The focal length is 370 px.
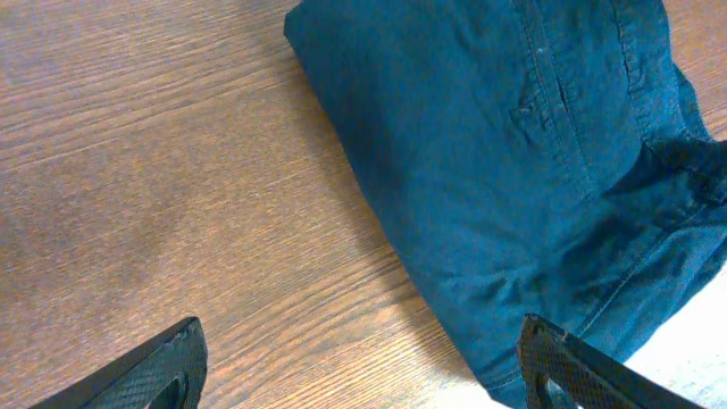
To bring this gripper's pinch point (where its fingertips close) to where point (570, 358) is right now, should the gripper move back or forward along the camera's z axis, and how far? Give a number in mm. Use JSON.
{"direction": "back", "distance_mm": 24}

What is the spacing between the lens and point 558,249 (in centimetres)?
23.0

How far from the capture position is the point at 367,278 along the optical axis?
0.228m

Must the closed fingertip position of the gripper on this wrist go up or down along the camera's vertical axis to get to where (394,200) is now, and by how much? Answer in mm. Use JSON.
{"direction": "up", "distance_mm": 36}

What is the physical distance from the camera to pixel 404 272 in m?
0.232

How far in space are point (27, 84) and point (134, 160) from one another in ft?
0.258

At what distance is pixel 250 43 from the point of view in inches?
9.80

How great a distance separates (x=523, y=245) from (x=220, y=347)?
0.187 m

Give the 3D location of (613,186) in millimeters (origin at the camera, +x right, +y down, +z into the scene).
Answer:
(168, -12, 246)

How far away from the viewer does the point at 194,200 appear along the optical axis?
0.221m

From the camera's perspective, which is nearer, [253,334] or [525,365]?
[525,365]

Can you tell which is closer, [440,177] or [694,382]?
[440,177]

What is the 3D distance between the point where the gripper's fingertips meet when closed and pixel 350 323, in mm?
130

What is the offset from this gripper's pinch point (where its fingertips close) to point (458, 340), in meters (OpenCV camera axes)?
(0.054, 0.043, 0.114)

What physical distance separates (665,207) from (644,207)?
0.012 metres

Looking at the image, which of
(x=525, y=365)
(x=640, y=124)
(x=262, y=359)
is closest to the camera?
(x=525, y=365)

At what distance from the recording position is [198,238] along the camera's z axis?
0.217 m

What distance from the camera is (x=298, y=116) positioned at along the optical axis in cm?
24.3

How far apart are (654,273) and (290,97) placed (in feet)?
0.829

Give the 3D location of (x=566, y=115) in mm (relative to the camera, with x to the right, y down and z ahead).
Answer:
(130, -58, 236)

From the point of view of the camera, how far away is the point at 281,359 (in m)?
0.210

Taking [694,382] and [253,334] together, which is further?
[694,382]

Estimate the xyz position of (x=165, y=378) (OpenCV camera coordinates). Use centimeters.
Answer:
(-4.2, 3.6, 7.6)

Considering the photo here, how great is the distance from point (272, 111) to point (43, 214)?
142 mm

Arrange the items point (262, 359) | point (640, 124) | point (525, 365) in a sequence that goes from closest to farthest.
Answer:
point (525, 365) → point (262, 359) → point (640, 124)

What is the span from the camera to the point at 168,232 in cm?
21.5

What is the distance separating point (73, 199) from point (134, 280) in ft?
0.195
